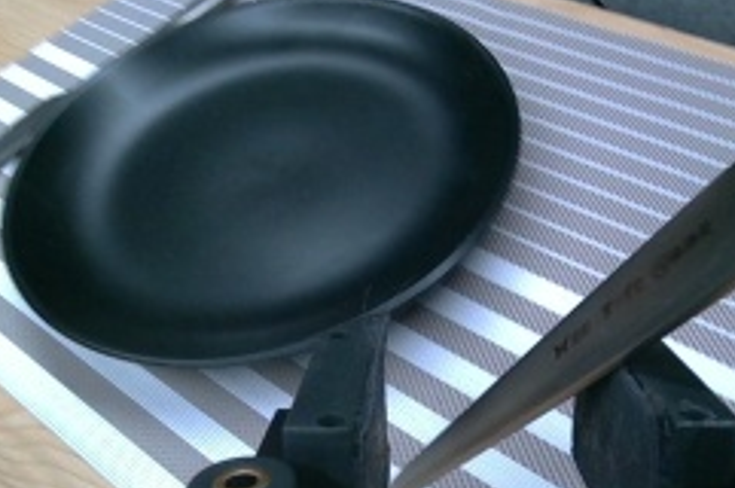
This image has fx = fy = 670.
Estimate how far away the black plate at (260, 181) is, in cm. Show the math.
Real size ≈ 20.6 cm
Edges: (18, 287), (501, 73)
Apparent size = √((501 - 18)² + (287 - 73)²) = 528 px
Depth = focal length × real size / apparent size = 670 × 20.6 / 528 = 26.1 cm
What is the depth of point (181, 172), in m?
0.29
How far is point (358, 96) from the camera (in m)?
0.30
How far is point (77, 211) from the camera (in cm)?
27.7
